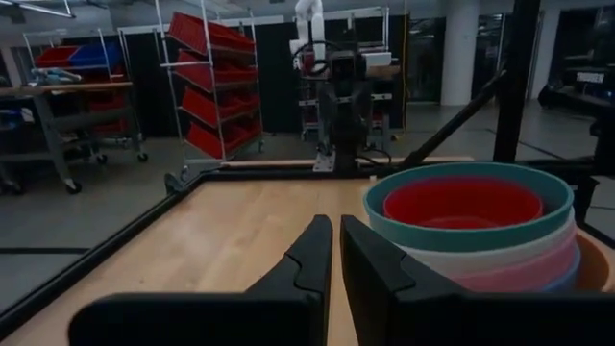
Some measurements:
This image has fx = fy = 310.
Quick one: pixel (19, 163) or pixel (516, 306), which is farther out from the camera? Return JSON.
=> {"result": "pixel (19, 163)"}
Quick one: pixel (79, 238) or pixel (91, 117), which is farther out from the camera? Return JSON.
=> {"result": "pixel (91, 117)"}
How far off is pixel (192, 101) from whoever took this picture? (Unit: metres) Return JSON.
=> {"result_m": 2.69}
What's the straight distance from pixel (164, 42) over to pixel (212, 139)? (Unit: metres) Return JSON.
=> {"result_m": 0.91}
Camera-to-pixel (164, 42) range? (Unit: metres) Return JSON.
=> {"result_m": 2.63}
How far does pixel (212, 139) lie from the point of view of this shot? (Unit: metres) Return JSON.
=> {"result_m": 2.71}
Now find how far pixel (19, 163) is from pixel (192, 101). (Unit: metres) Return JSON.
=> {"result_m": 1.77}
